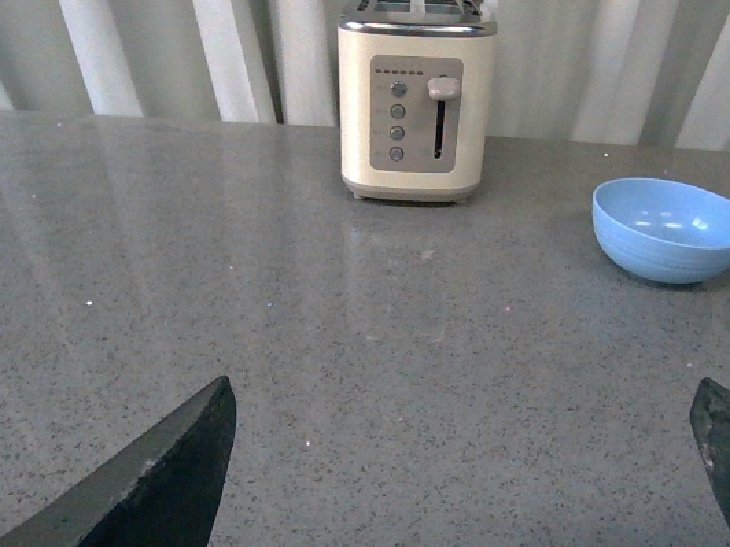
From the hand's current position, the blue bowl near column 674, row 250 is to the right.
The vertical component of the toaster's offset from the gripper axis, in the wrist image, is 0.2 cm up.
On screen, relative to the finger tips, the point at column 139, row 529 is lower.
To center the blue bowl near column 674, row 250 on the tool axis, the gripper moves 19.8 cm to the right and 11.9 cm down.
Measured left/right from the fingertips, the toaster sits 0.1 cm to the left.
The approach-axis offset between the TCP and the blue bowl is 29.9 cm.
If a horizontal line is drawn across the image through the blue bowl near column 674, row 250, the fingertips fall below it.
